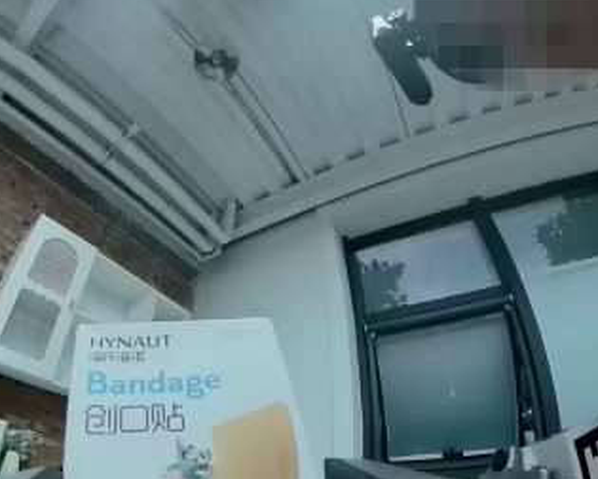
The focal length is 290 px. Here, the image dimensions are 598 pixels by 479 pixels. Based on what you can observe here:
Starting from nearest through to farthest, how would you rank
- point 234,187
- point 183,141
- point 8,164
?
1. point 8,164
2. point 183,141
3. point 234,187

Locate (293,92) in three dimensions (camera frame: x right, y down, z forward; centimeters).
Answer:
(0.6, -86.6, 176.0)

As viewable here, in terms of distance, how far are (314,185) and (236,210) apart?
64.7 cm

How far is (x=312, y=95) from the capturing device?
1795mm

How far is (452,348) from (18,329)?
2.10 metres

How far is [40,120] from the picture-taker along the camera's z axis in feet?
3.94

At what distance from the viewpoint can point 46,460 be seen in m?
0.65

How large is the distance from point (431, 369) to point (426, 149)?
4.267ft

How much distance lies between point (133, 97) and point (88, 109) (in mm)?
420

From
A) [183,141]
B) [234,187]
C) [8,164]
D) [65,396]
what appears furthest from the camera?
[234,187]

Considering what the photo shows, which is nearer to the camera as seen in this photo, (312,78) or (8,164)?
(8,164)

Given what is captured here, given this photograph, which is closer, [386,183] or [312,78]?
[312,78]

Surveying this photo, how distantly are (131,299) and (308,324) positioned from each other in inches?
40.46

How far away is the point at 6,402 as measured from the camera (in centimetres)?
62.2

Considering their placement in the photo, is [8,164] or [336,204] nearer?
[8,164]

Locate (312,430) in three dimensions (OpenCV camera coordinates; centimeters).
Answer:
(12.1, 88.6, 121.3)

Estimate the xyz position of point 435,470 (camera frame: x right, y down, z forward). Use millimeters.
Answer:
(796, 1060, 1192)

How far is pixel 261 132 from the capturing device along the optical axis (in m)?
1.93

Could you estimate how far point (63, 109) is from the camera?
1.27m

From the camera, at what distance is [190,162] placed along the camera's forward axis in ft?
6.56

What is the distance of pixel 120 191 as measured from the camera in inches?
63.33

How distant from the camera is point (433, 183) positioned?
76.50 inches

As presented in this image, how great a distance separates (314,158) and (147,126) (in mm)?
1126
